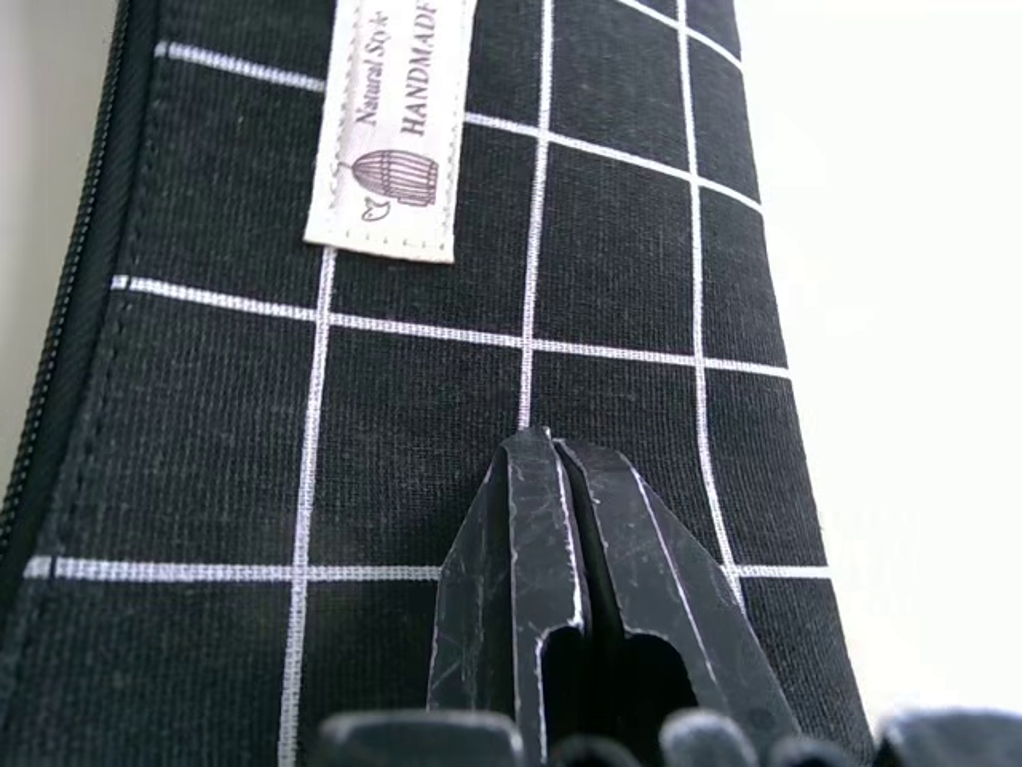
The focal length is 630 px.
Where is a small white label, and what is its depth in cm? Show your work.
Pixel: (393, 119)
Opposite edges: (322, 119), (461, 132)
Apparent size = √((461 − 322)² + (132 − 119)²) = 140 px
Actual size ≈ 2.3 cm
Distance from the camera = focal length × actual size / apparent size = 630 × 2.3 / 140 = 10.3 cm
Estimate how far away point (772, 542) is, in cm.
11.4
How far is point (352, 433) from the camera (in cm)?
9.2
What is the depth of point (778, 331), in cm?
13.4
